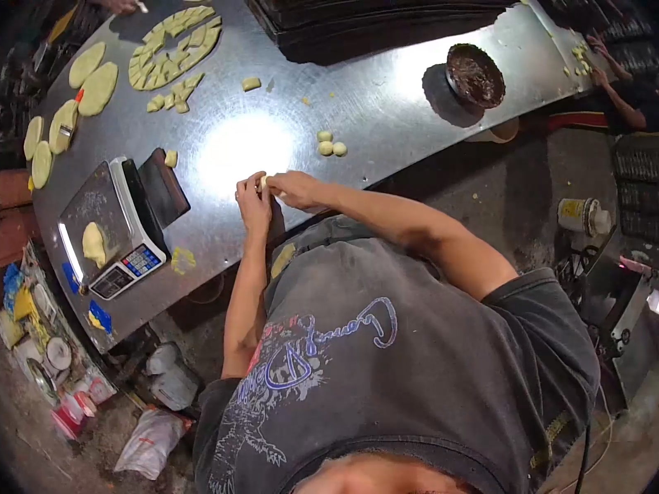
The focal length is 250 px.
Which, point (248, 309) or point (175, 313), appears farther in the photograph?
point (175, 313)

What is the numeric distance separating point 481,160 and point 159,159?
5.864ft

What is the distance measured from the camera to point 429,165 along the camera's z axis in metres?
1.437

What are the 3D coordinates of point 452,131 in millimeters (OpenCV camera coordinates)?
(341, -325, 594)

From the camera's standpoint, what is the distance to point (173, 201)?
1.858 feet

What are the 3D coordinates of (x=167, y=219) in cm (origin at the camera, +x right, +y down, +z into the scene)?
(-43.7, -7.6, 57.7)

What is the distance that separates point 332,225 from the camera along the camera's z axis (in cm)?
46.8

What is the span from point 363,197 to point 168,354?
160.9cm

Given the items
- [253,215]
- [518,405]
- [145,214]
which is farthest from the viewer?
[145,214]

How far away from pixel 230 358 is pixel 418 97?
730 millimetres

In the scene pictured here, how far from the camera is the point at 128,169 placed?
21.58 inches

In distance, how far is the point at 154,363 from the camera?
1.198m

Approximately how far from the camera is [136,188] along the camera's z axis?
0.559 meters

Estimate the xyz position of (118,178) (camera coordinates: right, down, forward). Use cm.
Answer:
(-56.0, -18.5, 47.7)

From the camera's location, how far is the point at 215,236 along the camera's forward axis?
1.980 feet

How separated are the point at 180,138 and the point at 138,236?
28.1cm

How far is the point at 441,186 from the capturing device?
146.8 cm

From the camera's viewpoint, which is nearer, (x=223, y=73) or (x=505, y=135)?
(x=223, y=73)

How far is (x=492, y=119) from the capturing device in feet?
1.953

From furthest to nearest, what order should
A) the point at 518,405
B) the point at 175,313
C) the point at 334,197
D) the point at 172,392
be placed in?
the point at 175,313
the point at 172,392
the point at 334,197
the point at 518,405

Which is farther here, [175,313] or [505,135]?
[175,313]

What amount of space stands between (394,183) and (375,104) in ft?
3.092

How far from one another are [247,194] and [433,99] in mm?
548
